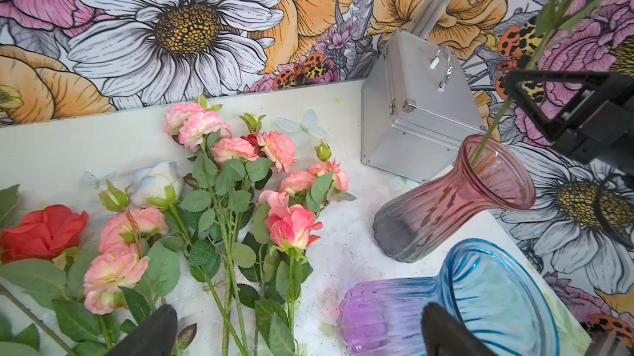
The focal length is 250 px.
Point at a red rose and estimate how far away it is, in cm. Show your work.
Position in the image: (49, 230)
Endpoints: (35, 211), (51, 258)
Apparent span = √((51 − 35)² + (258 − 211)²) = 50 px
Real span ≈ 5.6 cm
Depth = focal length × real span / apparent span = 250 × 5.6 / 50 = 28.0 cm
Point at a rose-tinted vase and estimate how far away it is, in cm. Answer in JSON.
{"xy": [418, 219], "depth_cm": 38.1}
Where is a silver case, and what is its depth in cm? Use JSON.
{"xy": [418, 121], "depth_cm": 43.7}
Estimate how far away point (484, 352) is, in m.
0.069
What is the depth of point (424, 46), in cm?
54.4
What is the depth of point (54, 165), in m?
0.364
